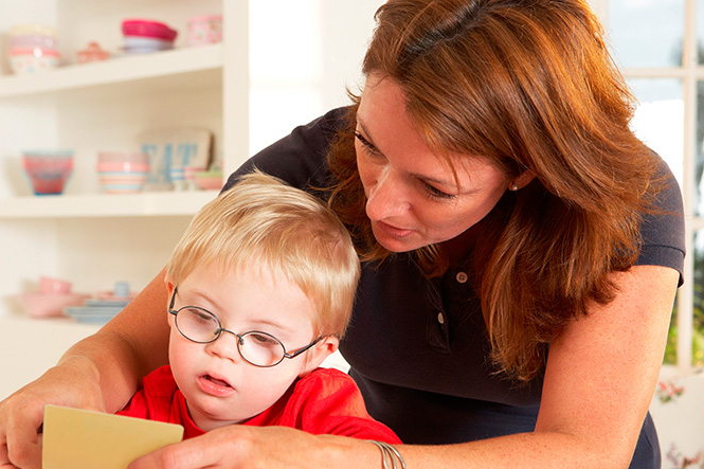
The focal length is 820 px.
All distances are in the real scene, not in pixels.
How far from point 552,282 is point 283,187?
0.41 meters

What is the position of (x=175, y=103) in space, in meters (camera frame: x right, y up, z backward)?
(-0.70, 0.52, -3.24)

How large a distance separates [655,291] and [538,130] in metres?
0.28

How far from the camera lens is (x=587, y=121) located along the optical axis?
1.03 metres

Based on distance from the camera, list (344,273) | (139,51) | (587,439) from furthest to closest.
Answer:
(139,51) > (344,273) > (587,439)

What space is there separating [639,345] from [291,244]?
0.47m

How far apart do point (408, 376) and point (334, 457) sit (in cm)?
56

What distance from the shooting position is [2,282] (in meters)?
3.44

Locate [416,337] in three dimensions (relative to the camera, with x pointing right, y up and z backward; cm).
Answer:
(10, -17, -132)

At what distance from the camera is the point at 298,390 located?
1.11 meters

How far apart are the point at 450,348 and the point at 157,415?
456mm

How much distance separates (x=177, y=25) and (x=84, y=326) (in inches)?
46.9

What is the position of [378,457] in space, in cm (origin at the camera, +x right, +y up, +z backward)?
(3, -23, -82)

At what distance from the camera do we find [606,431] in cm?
100

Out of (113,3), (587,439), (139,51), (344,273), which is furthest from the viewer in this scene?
(113,3)

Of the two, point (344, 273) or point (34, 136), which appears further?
point (34, 136)

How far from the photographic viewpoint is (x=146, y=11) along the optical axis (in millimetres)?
3285

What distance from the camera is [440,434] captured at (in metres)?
1.36

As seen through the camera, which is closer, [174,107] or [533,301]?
[533,301]

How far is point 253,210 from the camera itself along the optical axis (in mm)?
1136

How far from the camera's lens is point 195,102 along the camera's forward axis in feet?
10.4

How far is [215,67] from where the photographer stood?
101 inches
